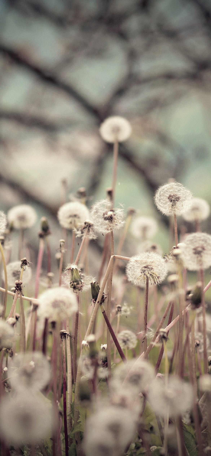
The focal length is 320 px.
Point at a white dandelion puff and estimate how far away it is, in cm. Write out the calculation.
Position in the image: (171, 397)
Edge pixels: (149, 396), (192, 397)
Apparent size = sqrt((192 - 149)^2 + (397 - 396)^2) = 43 px
True size ≈ 4.1 cm
Depth = focal length * true size / apparent size = 320 * 4.1 / 43 = 30.5 cm
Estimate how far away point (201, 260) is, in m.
0.386
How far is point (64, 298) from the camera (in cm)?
34.4
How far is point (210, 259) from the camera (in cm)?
38.5
